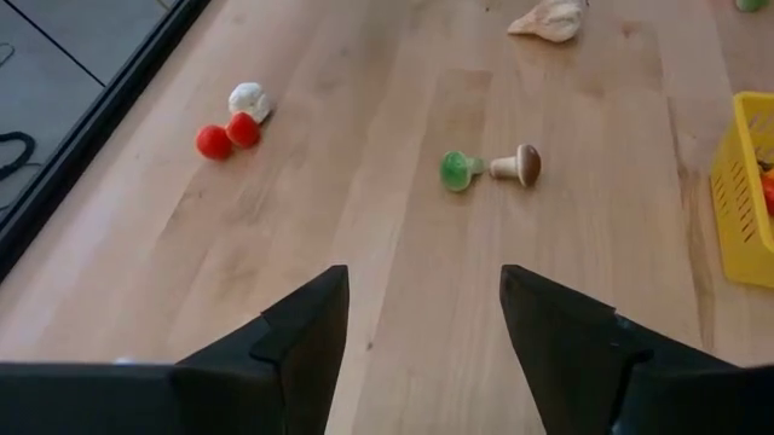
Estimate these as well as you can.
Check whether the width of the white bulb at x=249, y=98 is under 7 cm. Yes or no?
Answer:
Yes.
